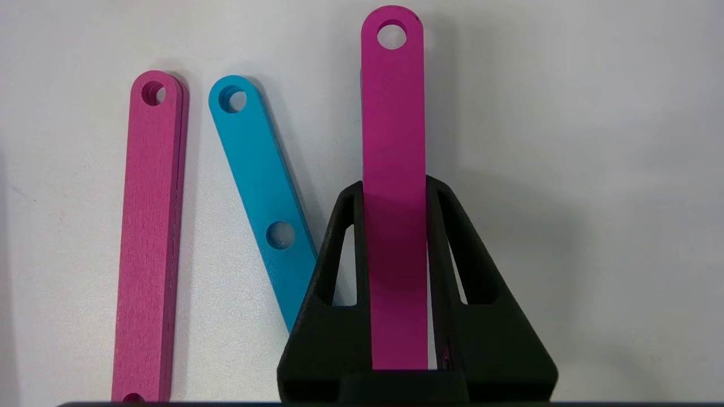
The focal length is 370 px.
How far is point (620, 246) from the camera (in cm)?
12.7
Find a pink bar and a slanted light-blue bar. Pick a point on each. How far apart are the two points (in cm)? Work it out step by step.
Pink bar: at (147, 238), depth: about 13.1 cm
Slanted light-blue bar: at (260, 193), depth: about 12.9 cm
Offset in the image plane: about 4.4 cm
Depth offset = 13.1 - 12.9 = 0.2 cm
Straight-line distance = sqrt(offset in the image plane^2 + depth offset^2) = sqrt(4.4^2 + 0.2^2) = 4.4 cm
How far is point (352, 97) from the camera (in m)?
0.13
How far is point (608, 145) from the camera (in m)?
0.13
